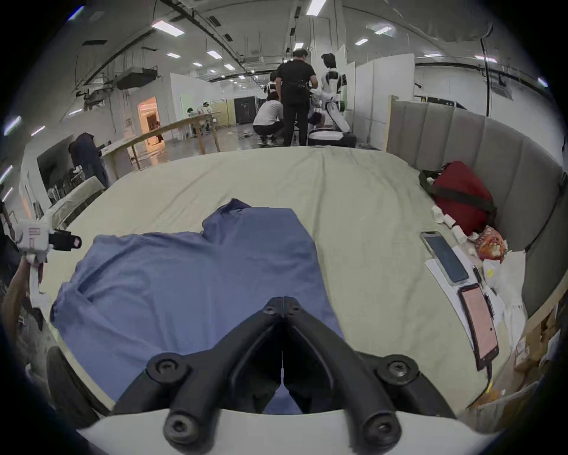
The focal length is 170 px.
Farther one, the point at 382,232 or the point at 248,286?
The point at 382,232

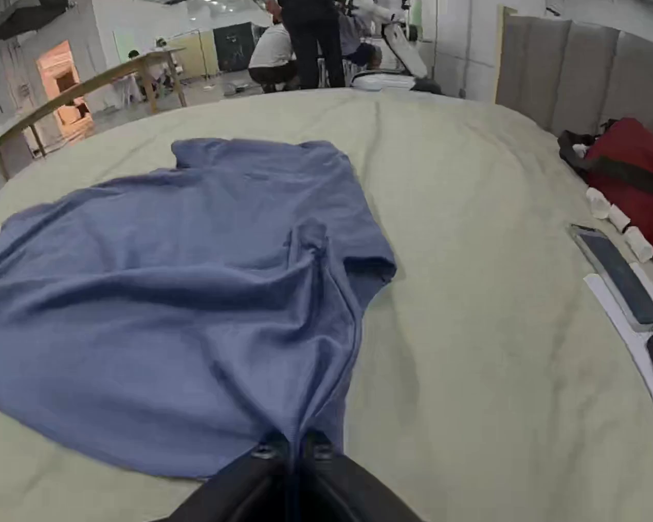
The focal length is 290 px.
Farther one, the point at 297,304 or the point at 349,154?
The point at 349,154

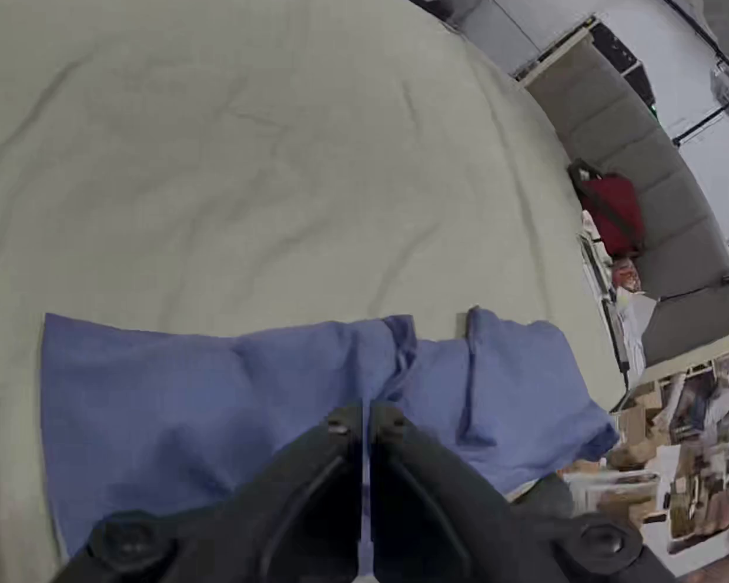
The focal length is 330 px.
Farther one, the point at 408,190 or the point at 418,319?
The point at 408,190

